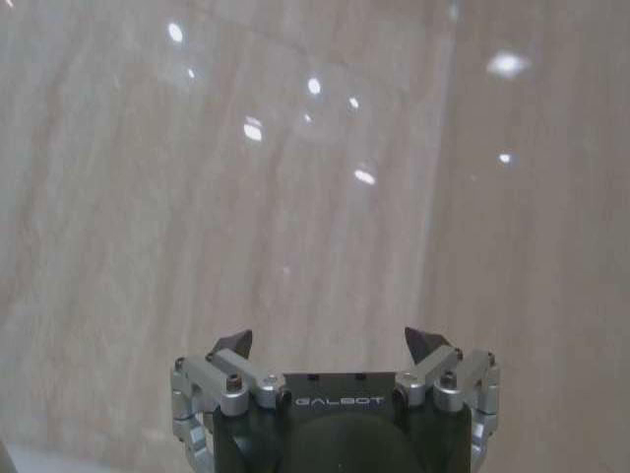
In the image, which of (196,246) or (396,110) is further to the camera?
(396,110)

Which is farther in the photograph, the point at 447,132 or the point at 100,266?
the point at 447,132

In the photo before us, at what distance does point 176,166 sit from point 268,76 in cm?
21.1

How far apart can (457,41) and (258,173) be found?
44.4 centimetres

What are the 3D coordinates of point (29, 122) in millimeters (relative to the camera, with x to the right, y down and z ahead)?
(-504, -153, 554)

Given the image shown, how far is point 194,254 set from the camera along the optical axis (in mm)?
564

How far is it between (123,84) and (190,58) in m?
0.125

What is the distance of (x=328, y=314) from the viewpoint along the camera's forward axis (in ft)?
1.885

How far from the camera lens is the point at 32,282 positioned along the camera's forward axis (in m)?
0.531

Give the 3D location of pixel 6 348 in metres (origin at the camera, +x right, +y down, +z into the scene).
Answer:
(-0.508, 0.133, 0.518)

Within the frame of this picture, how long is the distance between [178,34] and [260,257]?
35.0 centimetres

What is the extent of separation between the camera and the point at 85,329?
0.533 metres

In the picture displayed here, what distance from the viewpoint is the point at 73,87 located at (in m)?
0.568

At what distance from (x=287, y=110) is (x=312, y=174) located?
0.103 meters

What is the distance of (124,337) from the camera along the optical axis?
537 millimetres

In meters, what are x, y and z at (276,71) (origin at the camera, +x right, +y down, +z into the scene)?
(-0.079, -0.241, 0.610)

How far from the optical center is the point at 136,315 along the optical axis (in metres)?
0.543

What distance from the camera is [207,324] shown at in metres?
0.555

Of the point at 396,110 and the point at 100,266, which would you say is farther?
the point at 396,110

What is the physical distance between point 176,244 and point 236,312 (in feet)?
0.456

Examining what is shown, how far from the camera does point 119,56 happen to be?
583mm
